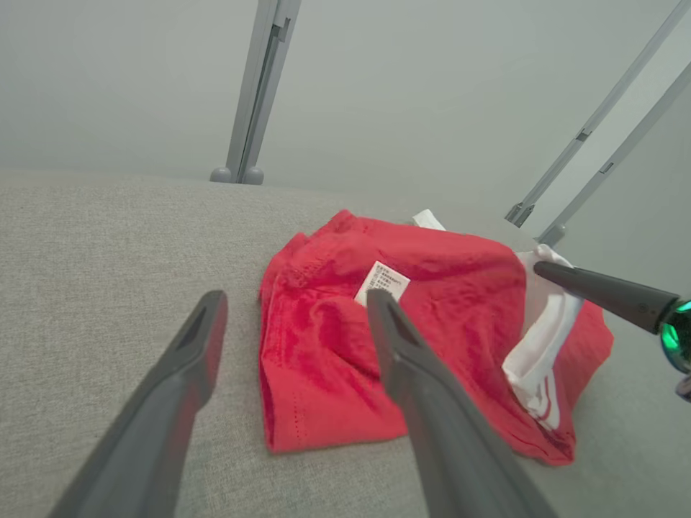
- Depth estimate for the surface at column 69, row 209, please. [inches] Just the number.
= 9.8
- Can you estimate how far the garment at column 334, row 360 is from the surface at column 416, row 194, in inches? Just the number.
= 32.3
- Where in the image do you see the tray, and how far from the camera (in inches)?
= Not visible
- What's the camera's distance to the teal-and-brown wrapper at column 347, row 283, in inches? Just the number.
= Not in view
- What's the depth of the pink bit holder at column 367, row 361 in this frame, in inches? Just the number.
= No pink bit holder visible
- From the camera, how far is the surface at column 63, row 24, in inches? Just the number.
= 15.2
